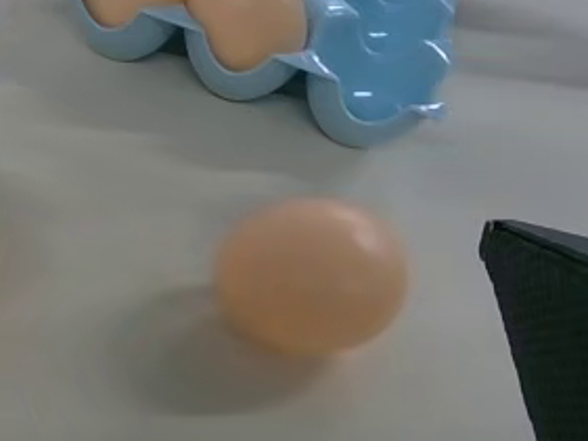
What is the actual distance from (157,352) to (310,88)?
0.13 m

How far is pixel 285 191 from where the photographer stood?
272 millimetres

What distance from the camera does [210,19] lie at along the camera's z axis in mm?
270

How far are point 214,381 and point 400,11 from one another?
0.654 feet

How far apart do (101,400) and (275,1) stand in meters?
0.15

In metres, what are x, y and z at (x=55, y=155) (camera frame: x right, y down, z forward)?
(-0.073, -0.020, 0.247)

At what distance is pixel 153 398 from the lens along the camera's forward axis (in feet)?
0.60

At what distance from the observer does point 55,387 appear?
0.17 m

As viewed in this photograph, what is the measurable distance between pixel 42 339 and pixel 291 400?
0.06 metres

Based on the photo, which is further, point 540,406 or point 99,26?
point 99,26

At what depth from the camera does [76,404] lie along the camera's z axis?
0.17 meters

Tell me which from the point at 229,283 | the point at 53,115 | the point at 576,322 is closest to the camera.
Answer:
the point at 576,322

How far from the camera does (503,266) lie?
0.11 meters

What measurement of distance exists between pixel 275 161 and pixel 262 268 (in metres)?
0.10

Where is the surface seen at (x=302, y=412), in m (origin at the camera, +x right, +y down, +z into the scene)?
(0.001, 0.044, 0.195)

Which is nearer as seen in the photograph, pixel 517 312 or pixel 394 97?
pixel 517 312

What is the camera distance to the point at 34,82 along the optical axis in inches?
10.84

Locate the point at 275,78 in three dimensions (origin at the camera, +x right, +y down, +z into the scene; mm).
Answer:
(-7, -49, 283)

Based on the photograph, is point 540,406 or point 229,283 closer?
point 540,406

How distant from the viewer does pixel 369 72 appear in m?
0.30

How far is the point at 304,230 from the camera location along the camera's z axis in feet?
0.61

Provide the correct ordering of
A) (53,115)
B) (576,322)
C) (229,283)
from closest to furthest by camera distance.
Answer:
1. (576,322)
2. (229,283)
3. (53,115)
